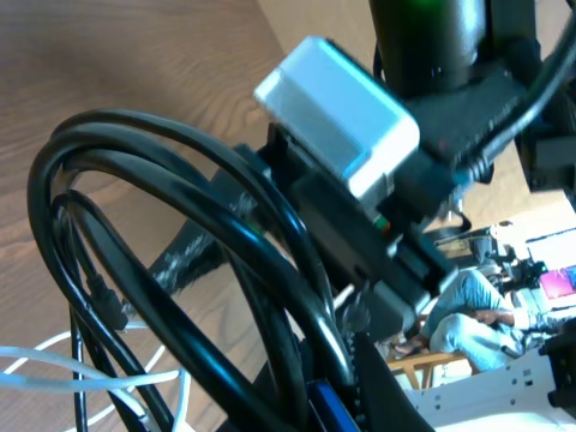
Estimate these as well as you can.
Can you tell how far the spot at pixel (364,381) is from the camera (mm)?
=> 68 millimeters.
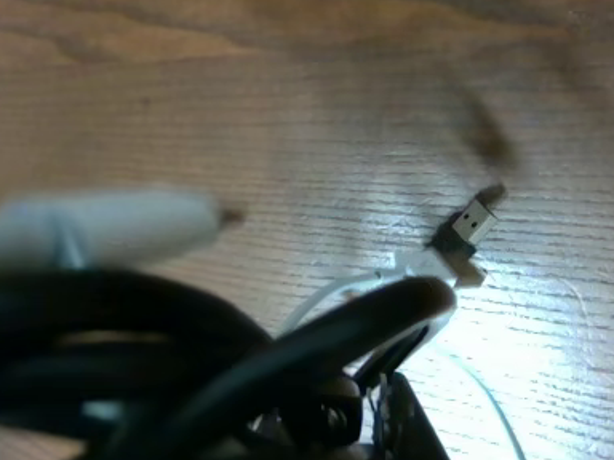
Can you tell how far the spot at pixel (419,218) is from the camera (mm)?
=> 187 millimeters.
